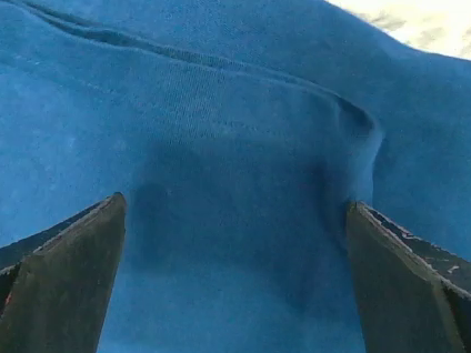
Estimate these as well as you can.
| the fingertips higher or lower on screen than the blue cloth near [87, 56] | lower |
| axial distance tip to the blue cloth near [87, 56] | 0.03 meters |
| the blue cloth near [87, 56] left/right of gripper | left |
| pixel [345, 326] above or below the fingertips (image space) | below |
